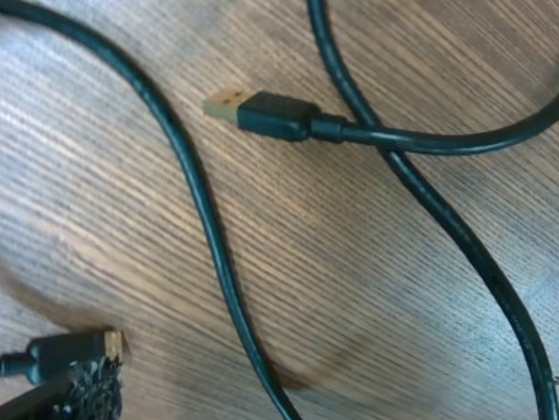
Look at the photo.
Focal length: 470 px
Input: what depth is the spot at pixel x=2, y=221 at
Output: About 15.8 centimetres from the camera.
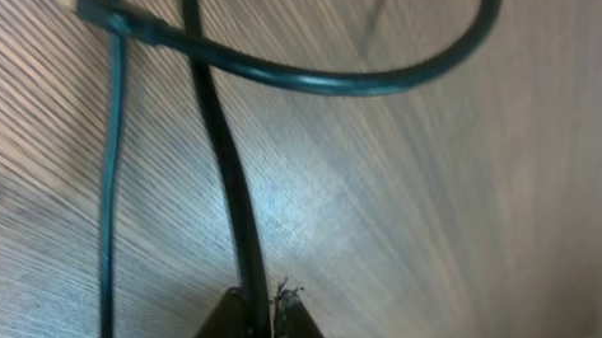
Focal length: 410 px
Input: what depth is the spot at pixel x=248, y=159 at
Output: About 19.5 centimetres from the camera.
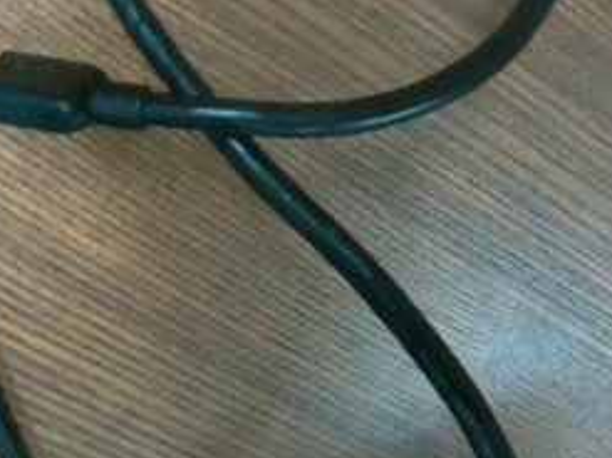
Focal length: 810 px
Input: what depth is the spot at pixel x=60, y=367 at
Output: About 16.8 centimetres from the camera.
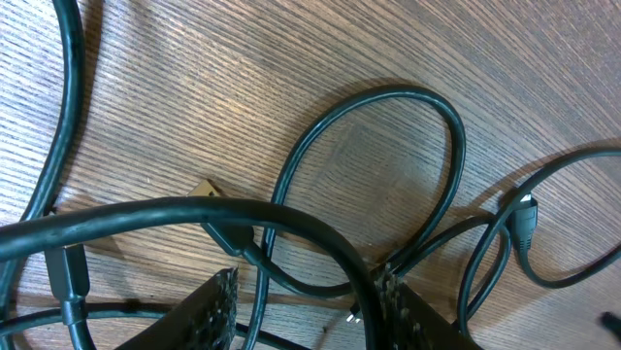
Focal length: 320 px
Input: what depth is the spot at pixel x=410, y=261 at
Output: About 18.3 centimetres from the camera.
